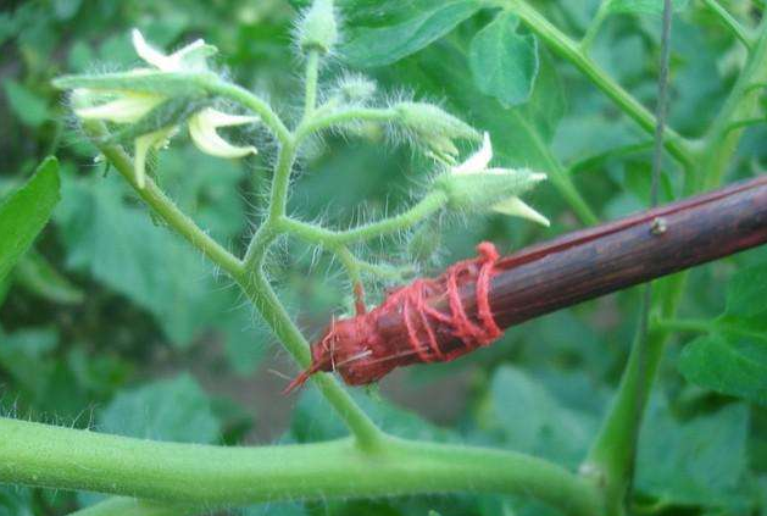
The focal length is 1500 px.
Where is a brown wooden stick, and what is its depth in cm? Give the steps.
Position in the image: (535, 282)
Opposite edges: (290, 384), (766, 201)
Span in pixels = √((766 - 290)² + (384 - 201)²) = 510 px
Real span ≈ 7.2 cm
Depth = focal length × real span / span in pixels = 1500 × 7.2 / 510 = 21.2 cm
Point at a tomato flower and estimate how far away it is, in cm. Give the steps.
Position in the image: (154, 100)
Opposite edges: (76, 90), (256, 149)
Span in pixels = √((256 - 76)² + (149 - 90)²) = 189 px
Real span ≈ 2.6 cm
Depth = focal length × real span / span in pixels = 1500 × 2.6 / 189 = 20.6 cm
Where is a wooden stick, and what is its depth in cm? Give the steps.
Position in the image: (627, 251)
Opposite edges: (466, 305), (766, 205)
Span in pixels = √((766 - 466)² + (305 - 205)²) = 316 px
Real span ≈ 4.5 cm
Depth = focal length × real span / span in pixels = 1500 × 4.5 / 316 = 21.4 cm
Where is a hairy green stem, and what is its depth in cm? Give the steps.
Position in the image: (244, 282)
Opposite edges: (98, 123), (378, 436)
Span in pixels = √((378 - 98)² + (436 - 123)²) = 420 px
Real span ≈ 6.1 cm
Depth = focal length × real span / span in pixels = 1500 × 6.1 / 420 = 21.8 cm
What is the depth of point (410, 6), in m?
0.24
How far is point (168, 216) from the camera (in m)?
0.21
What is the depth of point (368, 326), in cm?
21.5
